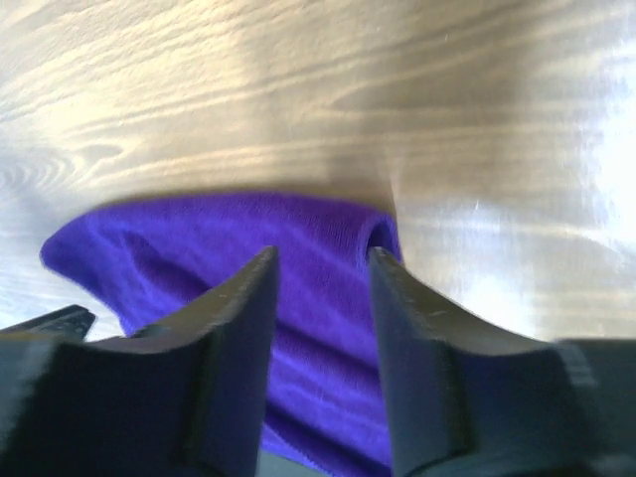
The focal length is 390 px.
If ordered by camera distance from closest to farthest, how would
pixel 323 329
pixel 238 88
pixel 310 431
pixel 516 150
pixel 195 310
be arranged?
1. pixel 195 310
2. pixel 516 150
3. pixel 238 88
4. pixel 323 329
5. pixel 310 431

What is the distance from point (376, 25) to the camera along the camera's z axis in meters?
0.152

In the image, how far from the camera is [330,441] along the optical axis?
0.993ft

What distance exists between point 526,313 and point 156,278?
0.234m

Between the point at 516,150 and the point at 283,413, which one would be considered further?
the point at 283,413

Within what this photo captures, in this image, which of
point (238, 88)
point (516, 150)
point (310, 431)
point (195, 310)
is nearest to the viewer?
point (195, 310)

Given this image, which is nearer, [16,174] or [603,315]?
[603,315]

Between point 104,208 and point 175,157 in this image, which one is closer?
point 175,157

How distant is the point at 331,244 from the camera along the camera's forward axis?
190 mm

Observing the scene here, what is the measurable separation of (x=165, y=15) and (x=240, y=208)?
0.349 ft

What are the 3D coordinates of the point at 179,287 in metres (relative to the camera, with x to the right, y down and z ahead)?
(-0.099, 0.033, 0.263)

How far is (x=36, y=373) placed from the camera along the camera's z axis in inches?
1.31

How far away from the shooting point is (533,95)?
0.140 meters

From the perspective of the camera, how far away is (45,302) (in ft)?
1.404

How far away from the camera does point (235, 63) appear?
7.36 inches

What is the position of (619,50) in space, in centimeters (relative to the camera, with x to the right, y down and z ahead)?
(10.0, -6.4, 12.3)

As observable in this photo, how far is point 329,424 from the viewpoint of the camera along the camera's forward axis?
0.945 feet

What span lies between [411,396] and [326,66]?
14.3cm

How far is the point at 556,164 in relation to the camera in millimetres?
146

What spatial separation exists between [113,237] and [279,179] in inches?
6.12

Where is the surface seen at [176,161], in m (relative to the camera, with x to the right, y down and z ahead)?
(-0.090, -0.049, 0.234)

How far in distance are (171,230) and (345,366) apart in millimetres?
142

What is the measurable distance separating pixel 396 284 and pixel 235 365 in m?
0.048
